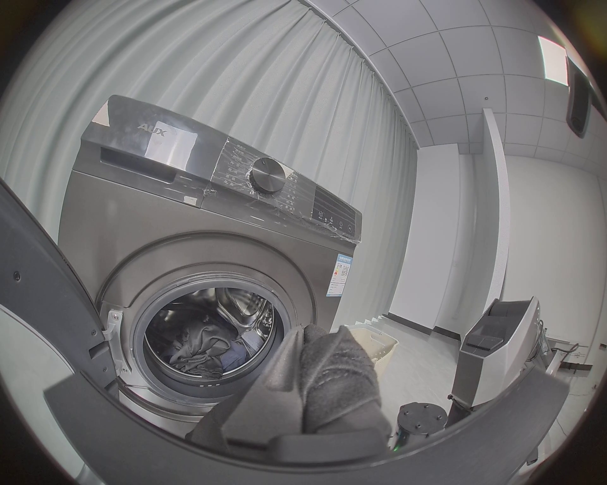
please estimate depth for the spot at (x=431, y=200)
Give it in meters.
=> 2.09 meters
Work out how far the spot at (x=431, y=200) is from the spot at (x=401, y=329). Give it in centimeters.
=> 195 centimeters
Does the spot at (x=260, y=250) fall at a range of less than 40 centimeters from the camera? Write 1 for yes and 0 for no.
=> 1
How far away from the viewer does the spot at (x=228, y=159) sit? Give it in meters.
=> 0.22 meters
